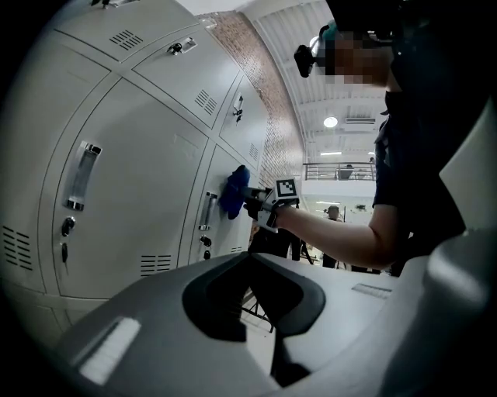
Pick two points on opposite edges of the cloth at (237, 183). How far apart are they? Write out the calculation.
Real span ~ 16.0 cm
Endpoints: (226, 212), (245, 166)
Apparent span = sqrt((245 - 226)**2 + (212 - 166)**2) = 50 px
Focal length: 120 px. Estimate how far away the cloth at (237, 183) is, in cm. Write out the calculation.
Distance = focal length * real span / apparent span = 120 * 16.0 / 50 = 38.4 cm
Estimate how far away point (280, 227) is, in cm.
33.0
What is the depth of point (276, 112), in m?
2.03
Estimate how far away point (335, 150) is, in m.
4.91
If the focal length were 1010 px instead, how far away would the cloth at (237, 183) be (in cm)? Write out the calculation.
Distance = focal length * real span / apparent span = 1010 * 16.0 / 50 = 323.2 cm
